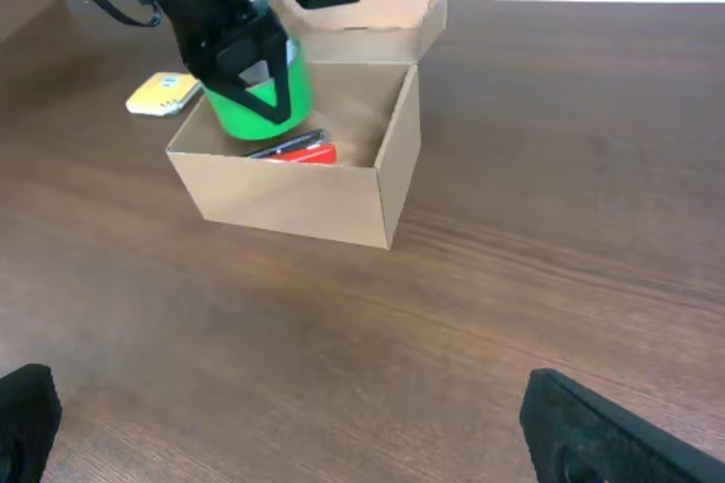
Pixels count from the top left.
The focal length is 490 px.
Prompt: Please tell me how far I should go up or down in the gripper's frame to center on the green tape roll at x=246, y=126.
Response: down: 0.039 m

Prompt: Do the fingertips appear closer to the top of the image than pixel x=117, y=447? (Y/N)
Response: Y

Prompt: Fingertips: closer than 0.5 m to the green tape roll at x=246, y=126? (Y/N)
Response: Y

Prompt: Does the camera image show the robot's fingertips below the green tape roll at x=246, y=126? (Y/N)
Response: Y

